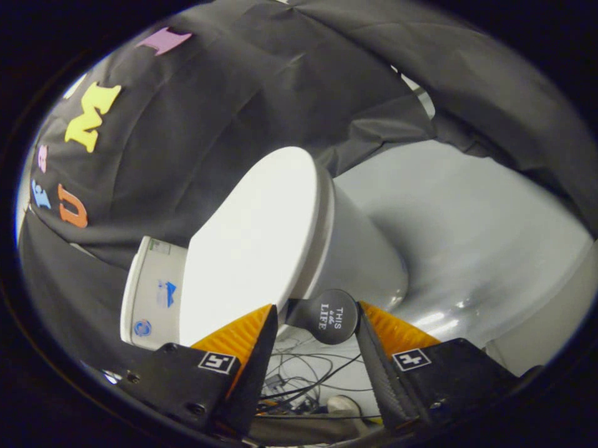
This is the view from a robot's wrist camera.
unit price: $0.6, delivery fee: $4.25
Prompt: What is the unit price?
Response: $0.6

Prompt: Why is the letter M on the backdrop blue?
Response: It isn't blue; the M is yellow.

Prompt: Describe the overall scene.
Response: A wide-angle view shows a white toilet with its lid closed, standing in front of a dark draped backdrop decorated with colourful letters. Two gripper fingers with orange parts and printed markers hold a dark round object with writing on it. Loose cables lie near the bottom, and a shiny pale grey surface is on the right.

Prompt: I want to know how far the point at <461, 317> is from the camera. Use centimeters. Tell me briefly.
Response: I'd say 28.0 cm.

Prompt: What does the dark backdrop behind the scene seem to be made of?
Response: Black cloth or fabric.

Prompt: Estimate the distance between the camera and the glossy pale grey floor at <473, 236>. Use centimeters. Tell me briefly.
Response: I'd estimate 35.3 cm.

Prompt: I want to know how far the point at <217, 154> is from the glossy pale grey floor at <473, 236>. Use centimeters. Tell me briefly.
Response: Roughly 102.3 cm.

